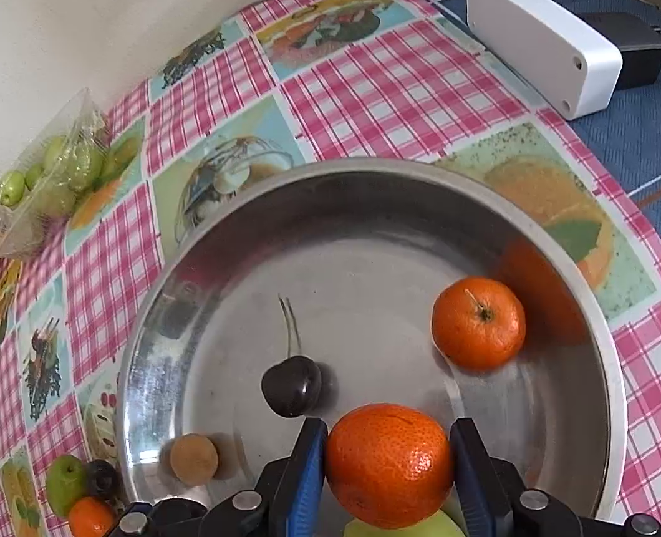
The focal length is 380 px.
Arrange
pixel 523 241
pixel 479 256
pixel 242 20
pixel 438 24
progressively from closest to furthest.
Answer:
pixel 523 241
pixel 479 256
pixel 438 24
pixel 242 20

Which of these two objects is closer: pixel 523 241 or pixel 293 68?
pixel 523 241

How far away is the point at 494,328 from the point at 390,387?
0.188ft

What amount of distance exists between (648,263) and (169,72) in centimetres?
45.4

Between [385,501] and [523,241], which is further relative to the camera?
[523,241]

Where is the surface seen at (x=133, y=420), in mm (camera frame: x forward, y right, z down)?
(178, -111, 77)

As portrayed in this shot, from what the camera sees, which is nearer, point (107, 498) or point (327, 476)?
point (327, 476)

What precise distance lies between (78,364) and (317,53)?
304 mm

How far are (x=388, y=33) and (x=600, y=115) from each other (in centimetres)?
16.2

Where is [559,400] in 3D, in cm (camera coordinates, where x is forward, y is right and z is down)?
(12.5, 9.0, 5.0)

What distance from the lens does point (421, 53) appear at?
0.232 meters

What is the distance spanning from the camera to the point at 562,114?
180 mm

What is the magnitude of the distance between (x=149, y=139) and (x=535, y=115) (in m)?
0.310

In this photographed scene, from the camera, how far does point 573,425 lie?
115 mm

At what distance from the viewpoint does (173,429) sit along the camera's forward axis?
18.9 cm

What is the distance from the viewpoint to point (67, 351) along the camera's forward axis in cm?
26.9

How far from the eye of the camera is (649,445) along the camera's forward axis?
0.108 meters

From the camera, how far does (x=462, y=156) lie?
192mm

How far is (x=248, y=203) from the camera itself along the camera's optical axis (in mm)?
188

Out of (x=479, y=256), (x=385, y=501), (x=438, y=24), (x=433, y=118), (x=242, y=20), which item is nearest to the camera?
(x=385, y=501)

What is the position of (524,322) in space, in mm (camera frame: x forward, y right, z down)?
(131, 73, 19)

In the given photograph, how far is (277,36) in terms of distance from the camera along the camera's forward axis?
0.305 m

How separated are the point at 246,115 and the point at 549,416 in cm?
26.9
